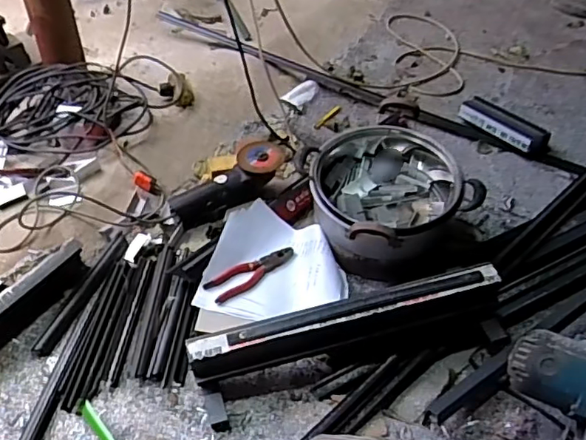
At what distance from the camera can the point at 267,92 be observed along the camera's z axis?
1.53 meters

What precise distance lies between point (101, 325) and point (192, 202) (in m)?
0.33

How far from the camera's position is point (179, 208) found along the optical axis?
3.929ft

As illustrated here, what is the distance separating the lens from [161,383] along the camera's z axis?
3.066ft

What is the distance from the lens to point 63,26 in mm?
1419

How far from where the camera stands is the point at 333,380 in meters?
0.94

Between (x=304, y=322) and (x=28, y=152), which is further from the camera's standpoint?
(x=28, y=152)

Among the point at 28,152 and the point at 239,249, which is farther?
the point at 28,152

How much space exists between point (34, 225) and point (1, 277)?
4.88 inches

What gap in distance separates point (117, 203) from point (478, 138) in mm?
900

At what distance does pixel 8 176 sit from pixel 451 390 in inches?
38.58

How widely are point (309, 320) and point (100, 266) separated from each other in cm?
45.3

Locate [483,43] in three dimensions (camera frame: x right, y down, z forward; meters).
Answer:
(0.604, -0.558, 1.879)

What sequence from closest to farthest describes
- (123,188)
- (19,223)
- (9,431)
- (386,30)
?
1. (9,431)
2. (19,223)
3. (123,188)
4. (386,30)

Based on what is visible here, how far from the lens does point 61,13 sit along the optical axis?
140.2cm

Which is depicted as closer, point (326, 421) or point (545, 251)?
point (326, 421)

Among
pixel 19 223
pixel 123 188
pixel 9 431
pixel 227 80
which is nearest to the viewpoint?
pixel 9 431

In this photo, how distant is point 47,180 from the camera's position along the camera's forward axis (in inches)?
46.48

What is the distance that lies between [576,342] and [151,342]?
66.7 centimetres

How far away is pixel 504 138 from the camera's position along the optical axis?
1436 mm

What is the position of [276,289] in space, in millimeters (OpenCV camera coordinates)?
(-32, 134, 1078)

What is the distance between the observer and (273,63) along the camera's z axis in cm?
169.5

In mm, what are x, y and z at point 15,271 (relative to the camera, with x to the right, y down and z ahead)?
(-515, 96, 1032)
